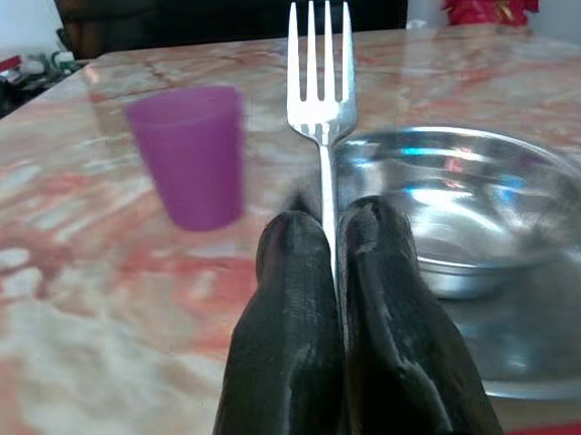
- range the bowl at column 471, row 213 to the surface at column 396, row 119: 22.3 cm
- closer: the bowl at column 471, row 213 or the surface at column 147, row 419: the surface at column 147, row 419
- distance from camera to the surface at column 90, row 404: 18.0 cm
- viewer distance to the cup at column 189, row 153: 23.0 cm
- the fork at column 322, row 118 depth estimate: 13.7 cm
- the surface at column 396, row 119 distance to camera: 43.6 cm
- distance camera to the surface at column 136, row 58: 82.3 cm
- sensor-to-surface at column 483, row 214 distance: 23.6 cm
